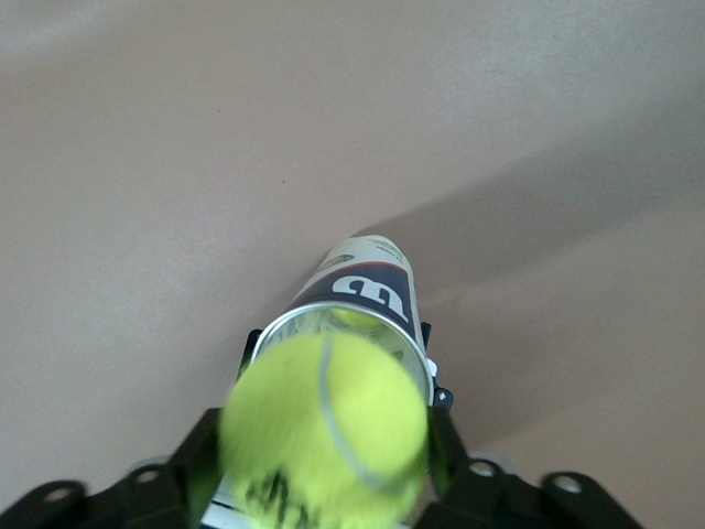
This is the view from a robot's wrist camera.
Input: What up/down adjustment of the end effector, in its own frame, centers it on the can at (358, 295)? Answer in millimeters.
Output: Up: 45 mm
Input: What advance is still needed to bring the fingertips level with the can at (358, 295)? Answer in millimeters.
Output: Roughly 23 mm
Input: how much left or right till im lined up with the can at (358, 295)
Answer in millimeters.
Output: Right: 13 mm
